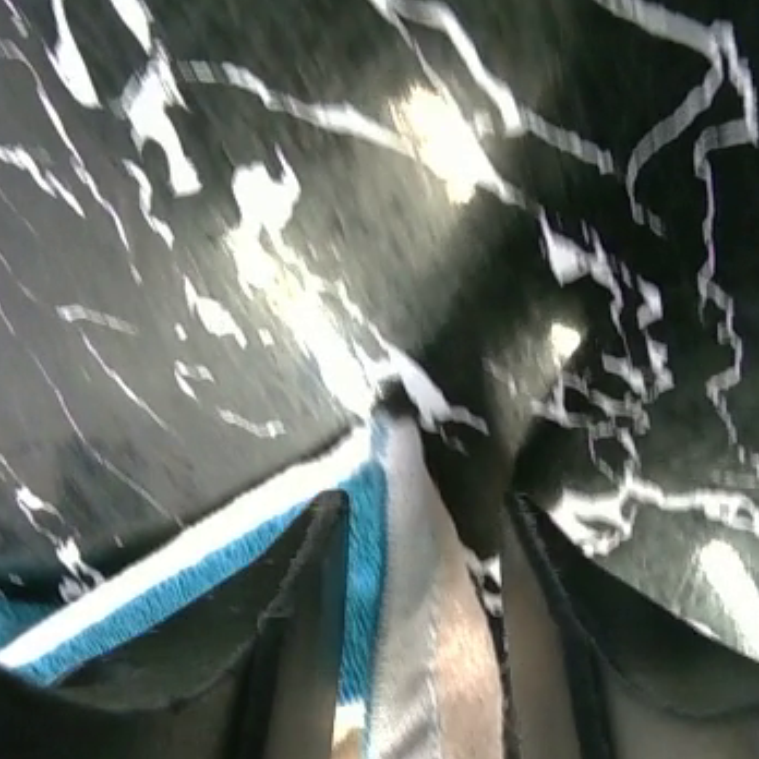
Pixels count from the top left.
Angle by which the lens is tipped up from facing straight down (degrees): 42°
